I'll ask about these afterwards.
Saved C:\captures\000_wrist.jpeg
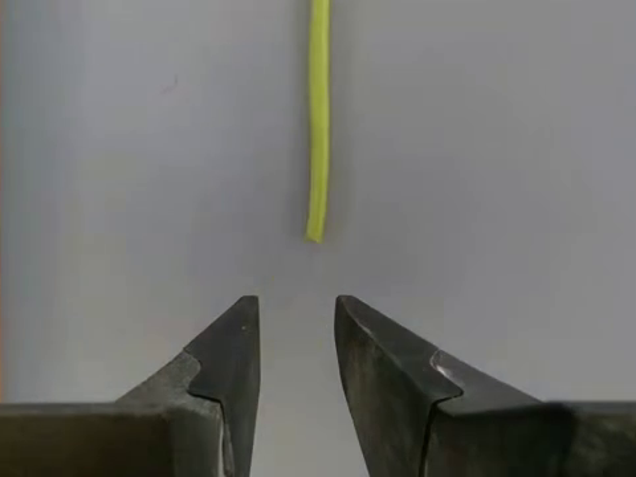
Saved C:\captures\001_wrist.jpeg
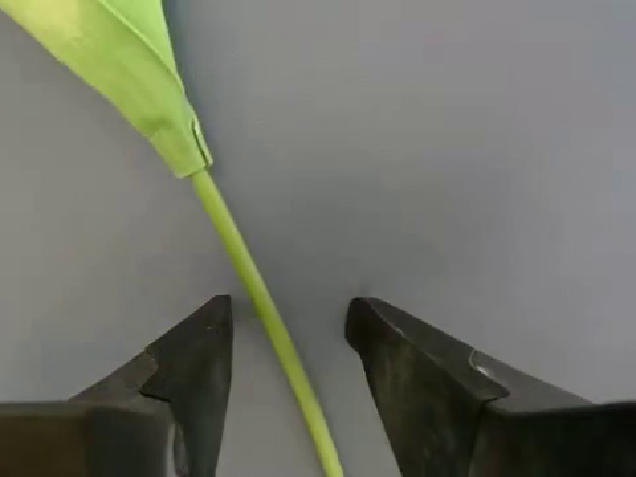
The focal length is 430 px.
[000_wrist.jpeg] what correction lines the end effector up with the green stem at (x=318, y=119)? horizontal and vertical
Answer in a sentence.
Lining up the fingers on the green stem at (x=318, y=119) means moving them 0.4 cm to the right and 4.8 cm up.
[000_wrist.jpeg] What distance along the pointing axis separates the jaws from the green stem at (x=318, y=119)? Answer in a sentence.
Along the tool axis, the green stem at (x=318, y=119) sits beyond the tool tip by 0.9 cm.
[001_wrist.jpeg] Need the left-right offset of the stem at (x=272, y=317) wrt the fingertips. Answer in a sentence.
The horizontal offset in the image from the tool tip to the stem at (x=272, y=317) is 0.6 cm to the left.
